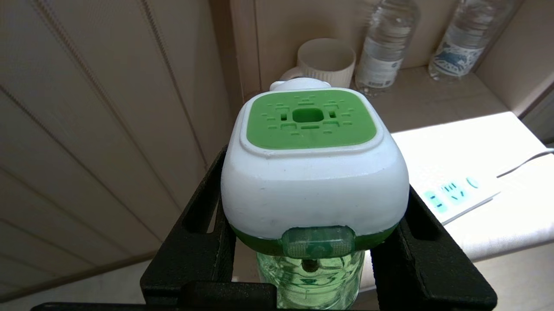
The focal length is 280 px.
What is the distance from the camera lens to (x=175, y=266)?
0.08 meters

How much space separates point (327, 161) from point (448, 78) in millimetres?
560

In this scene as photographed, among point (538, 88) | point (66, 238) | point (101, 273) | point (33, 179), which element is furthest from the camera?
point (101, 273)

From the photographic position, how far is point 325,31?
46.1 centimetres

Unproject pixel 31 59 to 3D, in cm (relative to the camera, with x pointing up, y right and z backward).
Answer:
(13.8, -33.8, -39.5)

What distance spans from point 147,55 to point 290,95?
0.42 meters

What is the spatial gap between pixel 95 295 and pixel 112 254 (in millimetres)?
210

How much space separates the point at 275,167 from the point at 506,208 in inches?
17.37

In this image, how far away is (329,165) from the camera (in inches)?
3.03

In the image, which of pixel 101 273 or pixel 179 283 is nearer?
pixel 179 283

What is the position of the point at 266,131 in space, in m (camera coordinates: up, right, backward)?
(0.008, -0.003, -0.087)

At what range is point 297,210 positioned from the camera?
0.08 meters

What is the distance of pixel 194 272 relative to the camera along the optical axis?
74 mm

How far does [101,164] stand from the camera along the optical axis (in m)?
0.59

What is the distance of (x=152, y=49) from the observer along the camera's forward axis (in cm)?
43.5

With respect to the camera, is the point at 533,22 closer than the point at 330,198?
No

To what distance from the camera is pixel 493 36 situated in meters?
0.50

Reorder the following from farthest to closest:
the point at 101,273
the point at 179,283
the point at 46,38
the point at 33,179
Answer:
1. the point at 101,273
2. the point at 33,179
3. the point at 46,38
4. the point at 179,283

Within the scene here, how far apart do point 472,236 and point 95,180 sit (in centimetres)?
69.9

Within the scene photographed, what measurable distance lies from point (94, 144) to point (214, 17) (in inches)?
13.55

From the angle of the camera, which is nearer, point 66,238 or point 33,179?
point 33,179

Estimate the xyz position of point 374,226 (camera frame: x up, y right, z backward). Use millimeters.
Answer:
(-19, 28, -80)

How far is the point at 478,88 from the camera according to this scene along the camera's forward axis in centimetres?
52.9
